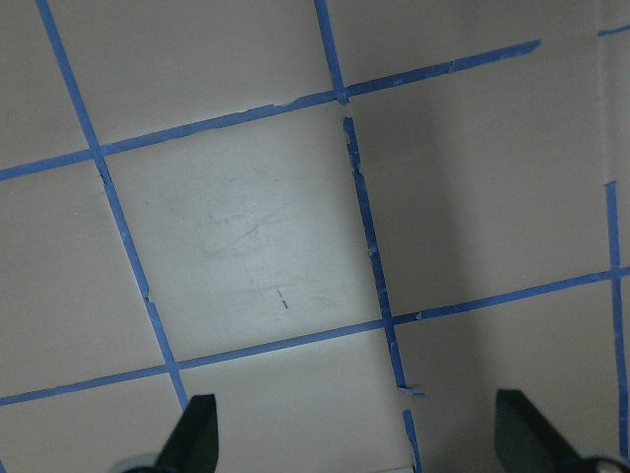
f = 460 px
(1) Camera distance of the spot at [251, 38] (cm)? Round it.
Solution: 41 centimetres from the camera.
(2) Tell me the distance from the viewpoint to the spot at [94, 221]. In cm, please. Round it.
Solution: Close to 45 centimetres.
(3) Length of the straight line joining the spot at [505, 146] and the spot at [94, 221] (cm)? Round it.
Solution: Approximately 41 centimetres.
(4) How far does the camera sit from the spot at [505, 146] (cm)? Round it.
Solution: Maybe 43 centimetres.
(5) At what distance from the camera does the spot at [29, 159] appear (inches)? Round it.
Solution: Around 17 inches.
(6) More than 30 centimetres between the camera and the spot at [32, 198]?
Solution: yes
